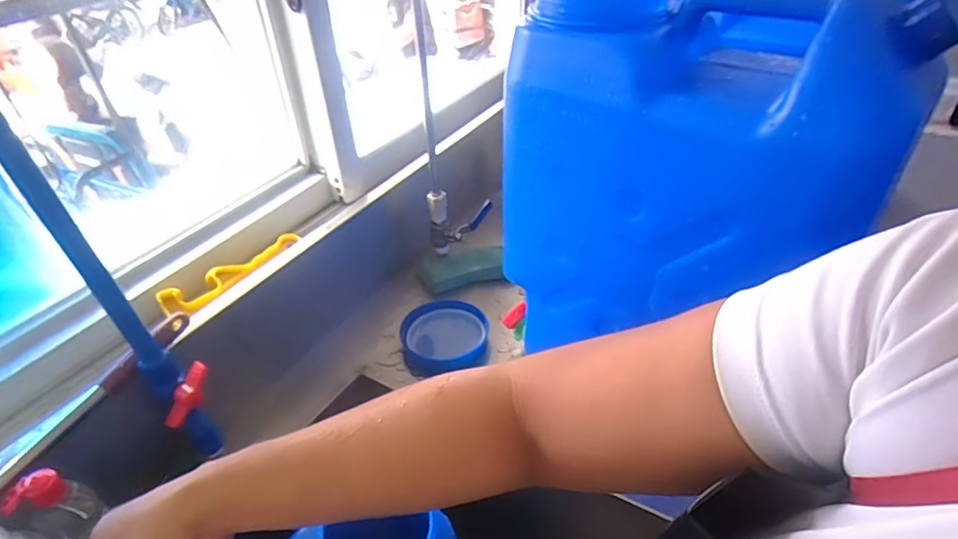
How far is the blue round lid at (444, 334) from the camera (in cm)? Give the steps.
Opposite edges: (399, 338), (489, 338)
True size across the line of sight ≈ 12.7 cm
Size in the image = 489 - 399 = 90 px
Focal length ≈ 540 px
Depth = focal length × true size / size in the image = 540 × 12.7 / 90 = 76.2 cm
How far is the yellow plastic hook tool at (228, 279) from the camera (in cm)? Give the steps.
Opposite edges: (159, 305), (298, 240)
True size across the line of sight ≈ 19.2 cm
Size in the image = √((298 - 159)² + (305 - 240)²) = 153 px
Depth = focal length × true size / size in the image = 540 × 19.2 / 153 = 67.8 cm
